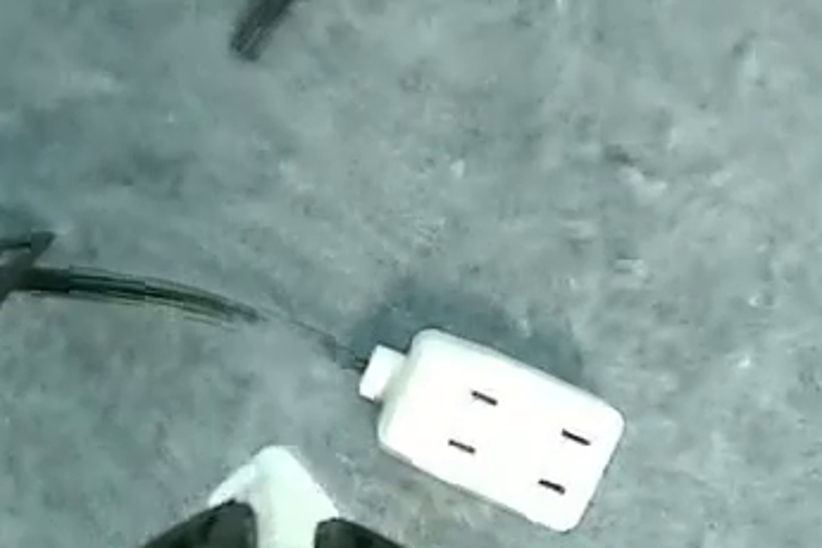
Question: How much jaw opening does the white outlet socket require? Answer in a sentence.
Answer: Side to side, the width of the white outlet socket is about 30 mm.

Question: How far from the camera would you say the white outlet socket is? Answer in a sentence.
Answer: From the viewpoint of this photo, the white outlet socket is 230 mm away.

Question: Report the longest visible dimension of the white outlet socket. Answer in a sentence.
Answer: The object referred to as the white outlet socket is roughly 56 mm long.

